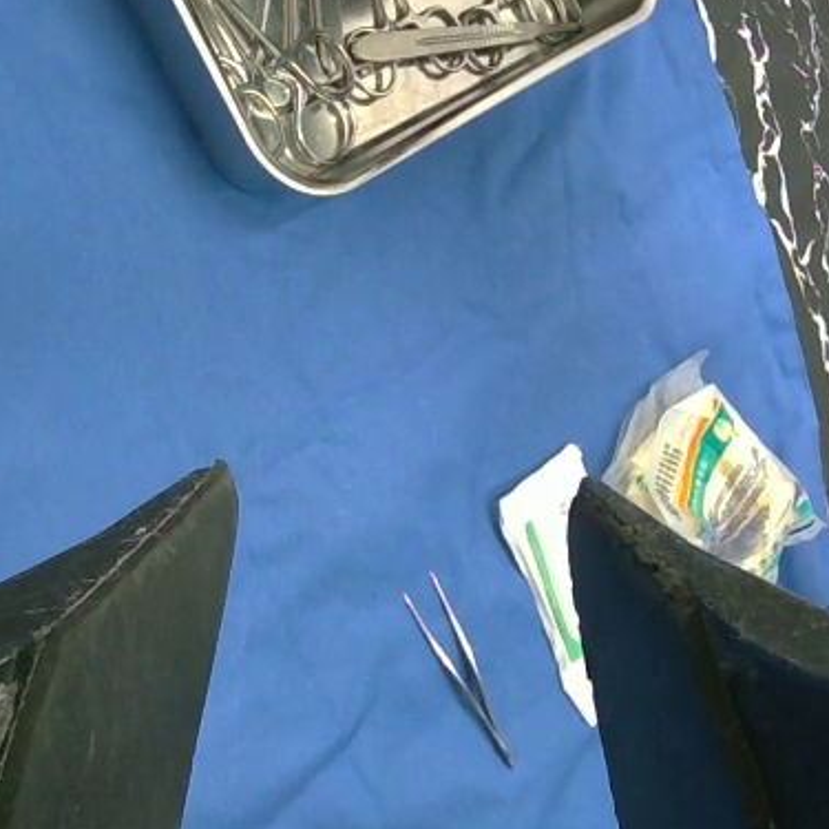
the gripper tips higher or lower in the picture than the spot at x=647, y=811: higher
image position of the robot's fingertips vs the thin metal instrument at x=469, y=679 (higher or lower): higher
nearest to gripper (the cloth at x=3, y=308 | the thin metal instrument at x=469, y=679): cloth
